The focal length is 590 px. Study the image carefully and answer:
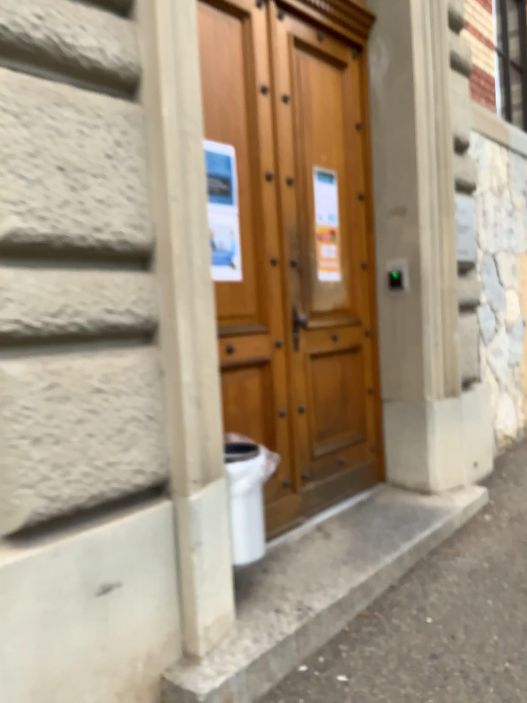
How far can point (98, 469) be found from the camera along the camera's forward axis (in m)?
1.74

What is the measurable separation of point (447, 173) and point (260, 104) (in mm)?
1293

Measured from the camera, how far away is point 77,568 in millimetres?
1684

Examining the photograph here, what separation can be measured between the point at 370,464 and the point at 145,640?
2012 millimetres

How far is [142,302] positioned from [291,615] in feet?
4.19

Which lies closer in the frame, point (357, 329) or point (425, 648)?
point (425, 648)

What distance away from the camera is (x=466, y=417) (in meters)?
3.76

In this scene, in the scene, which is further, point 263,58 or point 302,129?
point 302,129

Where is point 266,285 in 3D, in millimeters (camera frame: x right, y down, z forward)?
(19, -284, 2895)

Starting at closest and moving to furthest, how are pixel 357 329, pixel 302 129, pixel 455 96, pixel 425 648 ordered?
pixel 425 648, pixel 302 129, pixel 357 329, pixel 455 96

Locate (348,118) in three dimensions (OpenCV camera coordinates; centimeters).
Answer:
(51, -134, 352)

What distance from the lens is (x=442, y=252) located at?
11.4 feet

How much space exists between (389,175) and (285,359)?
1325 mm

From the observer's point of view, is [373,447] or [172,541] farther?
[373,447]

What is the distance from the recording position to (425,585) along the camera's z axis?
2.67 metres

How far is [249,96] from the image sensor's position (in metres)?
2.82

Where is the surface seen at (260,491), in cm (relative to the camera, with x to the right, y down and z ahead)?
(-1, 70, 281)

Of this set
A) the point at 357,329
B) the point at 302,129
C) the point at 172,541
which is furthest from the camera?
the point at 357,329

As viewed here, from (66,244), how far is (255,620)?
57.9 inches

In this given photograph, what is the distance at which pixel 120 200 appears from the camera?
1.80 meters

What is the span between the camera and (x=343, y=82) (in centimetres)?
349

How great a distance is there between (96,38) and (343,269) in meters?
2.01

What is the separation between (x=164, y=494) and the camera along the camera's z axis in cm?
193
